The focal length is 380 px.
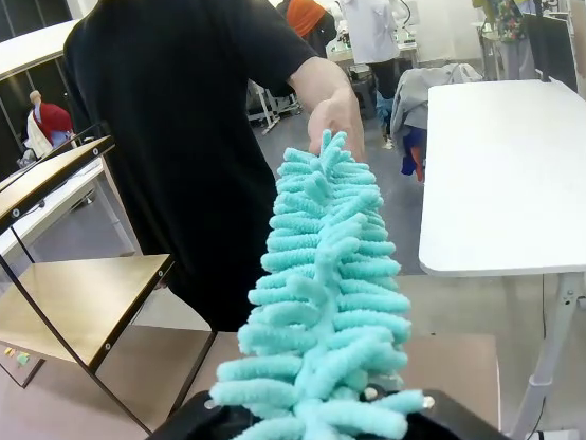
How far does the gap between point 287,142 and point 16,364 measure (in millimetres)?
3662

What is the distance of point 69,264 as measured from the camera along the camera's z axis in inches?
22.90

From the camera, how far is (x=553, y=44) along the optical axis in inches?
54.74

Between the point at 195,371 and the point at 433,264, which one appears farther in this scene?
the point at 433,264

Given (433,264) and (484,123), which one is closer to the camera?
(433,264)

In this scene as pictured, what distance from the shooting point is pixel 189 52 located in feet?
1.895

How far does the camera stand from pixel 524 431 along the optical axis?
2.573 feet

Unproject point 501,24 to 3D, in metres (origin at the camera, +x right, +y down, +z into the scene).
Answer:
(1.721, -1.662, 2.553)

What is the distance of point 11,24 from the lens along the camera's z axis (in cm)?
433.5

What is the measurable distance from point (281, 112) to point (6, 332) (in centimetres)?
497.8

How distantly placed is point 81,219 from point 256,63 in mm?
3908

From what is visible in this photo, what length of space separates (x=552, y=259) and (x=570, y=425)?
0.909 metres

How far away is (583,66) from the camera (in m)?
1.208

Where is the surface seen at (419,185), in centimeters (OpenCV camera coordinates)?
(87.2, -24.4, 253.2)

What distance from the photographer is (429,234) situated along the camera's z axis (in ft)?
2.103

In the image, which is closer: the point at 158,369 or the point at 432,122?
the point at 158,369

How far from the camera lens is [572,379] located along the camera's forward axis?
3.363ft
